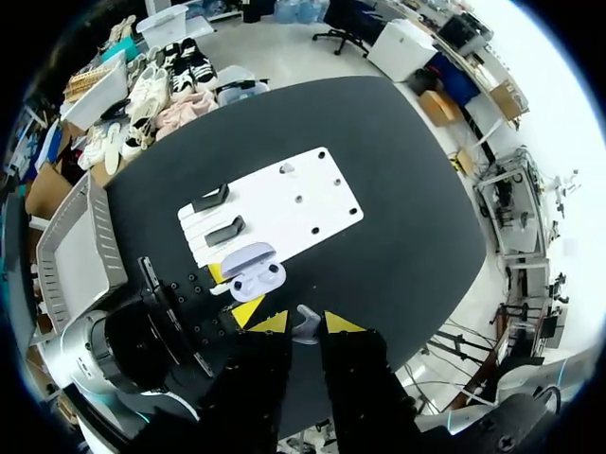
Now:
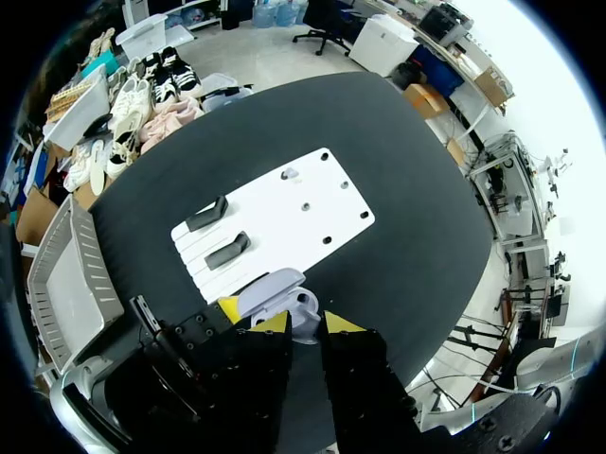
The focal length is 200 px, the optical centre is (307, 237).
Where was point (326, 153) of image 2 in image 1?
[323, 152]
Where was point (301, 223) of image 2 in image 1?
[293, 213]
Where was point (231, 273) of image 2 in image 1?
[226, 251]
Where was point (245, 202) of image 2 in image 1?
[245, 191]
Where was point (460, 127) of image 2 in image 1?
[473, 137]
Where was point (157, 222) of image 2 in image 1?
[166, 203]
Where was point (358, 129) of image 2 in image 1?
[358, 131]
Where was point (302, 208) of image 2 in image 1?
[295, 200]
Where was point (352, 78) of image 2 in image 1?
[362, 81]
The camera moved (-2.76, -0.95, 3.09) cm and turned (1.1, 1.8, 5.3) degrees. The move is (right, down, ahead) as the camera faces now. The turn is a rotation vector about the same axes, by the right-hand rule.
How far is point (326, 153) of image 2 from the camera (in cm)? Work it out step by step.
Match in image 1: (323, 152)
Lens distortion: small
With the camera's turn undone = (323, 152) rotated by (-1.1, -1.8, -5.3) degrees = (309, 156)
Parallax in x = 309 - 326 = -17 px
Pixels from centre = 309 - 307 = 2 px
Depth = (focal length * move right - pixels from centre * move ahead) / parallax = (200 * (-2.76) - 2 * 3.09) / (-17) = (-552 - 6.18) / (-17) = -558.18 / (-17) = 32.8 cm
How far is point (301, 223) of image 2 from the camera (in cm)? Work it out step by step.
Match in image 1: (293, 213)
Lens distortion: small
With the camera's turn undone = (293, 213) rotated by (-1.1, -1.8, -5.3) degrees = (285, 219)
Parallax in x = 285 - 301 = -16 px
Pixels from centre = 285 - 307 = -22 px
Depth = (focal length * move right - pixels from centre * move ahead) / parallax = (200 * (-2.76) - (-22) * 3.09) / (-16) = (-552 - (-67.98)) / (-16) = -484.02 / (-16) = 30.3 cm
